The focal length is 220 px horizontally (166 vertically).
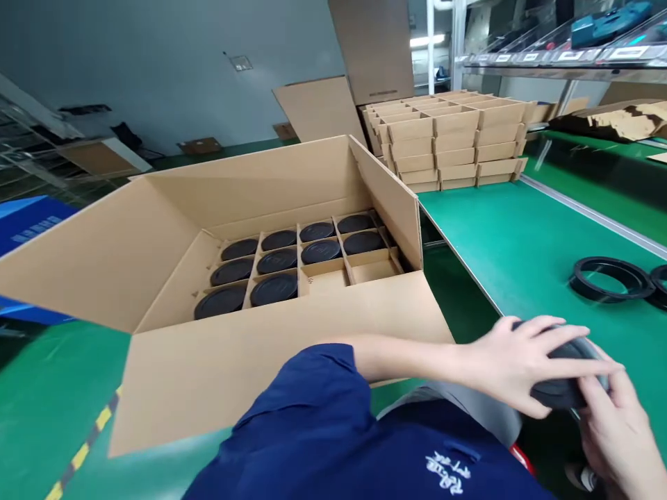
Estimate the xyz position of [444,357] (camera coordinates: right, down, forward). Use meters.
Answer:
(0.132, 0.174, 0.243)

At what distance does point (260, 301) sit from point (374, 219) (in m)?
0.457

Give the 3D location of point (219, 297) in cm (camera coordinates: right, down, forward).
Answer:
(-27.7, 16.4, 69.0)

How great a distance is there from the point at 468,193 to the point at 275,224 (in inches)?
28.36

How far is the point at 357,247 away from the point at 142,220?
1.956 feet

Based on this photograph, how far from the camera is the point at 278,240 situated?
84.8cm

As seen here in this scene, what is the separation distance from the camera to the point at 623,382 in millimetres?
160

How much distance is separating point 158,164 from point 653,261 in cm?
786.8

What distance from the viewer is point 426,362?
9.80 inches

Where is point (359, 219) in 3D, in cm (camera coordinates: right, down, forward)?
(9.4, -14.4, 79.0)

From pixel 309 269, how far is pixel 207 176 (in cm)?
44.5

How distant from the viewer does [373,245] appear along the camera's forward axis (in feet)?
2.259

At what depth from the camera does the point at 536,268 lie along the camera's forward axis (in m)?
0.404

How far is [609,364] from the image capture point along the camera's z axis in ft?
0.553

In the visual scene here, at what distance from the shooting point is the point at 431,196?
0.751 meters

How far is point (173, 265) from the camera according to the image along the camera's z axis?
0.859 meters

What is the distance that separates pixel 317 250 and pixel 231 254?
0.316 metres

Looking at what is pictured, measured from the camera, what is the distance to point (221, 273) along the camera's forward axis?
2.542 ft
